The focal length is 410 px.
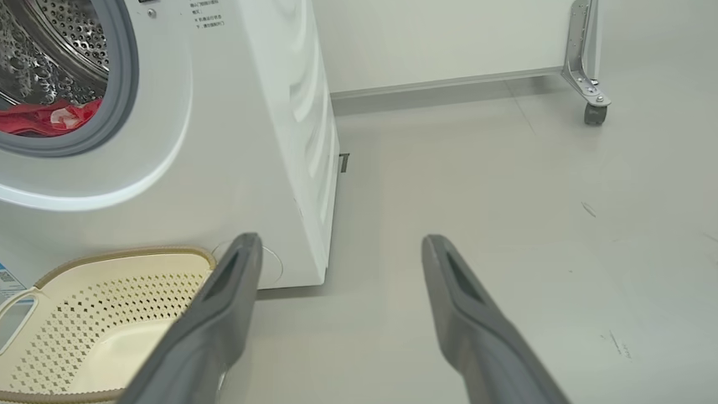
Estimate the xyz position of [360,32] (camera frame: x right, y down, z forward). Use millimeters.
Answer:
(0, -380, 962)

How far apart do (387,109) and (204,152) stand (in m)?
0.73

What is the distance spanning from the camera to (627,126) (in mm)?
889

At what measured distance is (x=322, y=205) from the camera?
2.172ft

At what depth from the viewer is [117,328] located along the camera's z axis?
60.2 cm

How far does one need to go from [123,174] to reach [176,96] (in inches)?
5.63

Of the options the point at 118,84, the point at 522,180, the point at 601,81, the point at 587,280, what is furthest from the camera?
the point at 601,81

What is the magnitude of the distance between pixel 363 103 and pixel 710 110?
2.504 feet

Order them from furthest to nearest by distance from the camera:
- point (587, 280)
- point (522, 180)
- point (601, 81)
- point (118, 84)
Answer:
point (601, 81)
point (522, 180)
point (587, 280)
point (118, 84)

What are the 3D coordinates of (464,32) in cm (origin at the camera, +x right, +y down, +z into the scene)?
(23.0, -37.5, 96.5)

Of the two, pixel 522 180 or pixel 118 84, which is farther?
pixel 522 180

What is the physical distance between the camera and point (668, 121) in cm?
88.4

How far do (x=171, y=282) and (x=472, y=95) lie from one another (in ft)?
2.88

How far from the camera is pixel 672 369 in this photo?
1.526ft

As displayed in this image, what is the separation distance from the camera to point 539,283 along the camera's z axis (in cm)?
59.1

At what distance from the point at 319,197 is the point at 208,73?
275 millimetres

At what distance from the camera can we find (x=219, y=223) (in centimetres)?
54.2

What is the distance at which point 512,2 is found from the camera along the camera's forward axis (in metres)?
0.93

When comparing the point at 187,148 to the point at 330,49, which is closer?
the point at 187,148

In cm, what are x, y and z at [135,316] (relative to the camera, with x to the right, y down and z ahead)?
(-35.5, 18.0, 60.5)

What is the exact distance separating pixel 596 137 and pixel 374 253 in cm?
53.6

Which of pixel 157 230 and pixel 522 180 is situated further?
pixel 522 180

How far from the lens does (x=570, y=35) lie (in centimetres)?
97.1
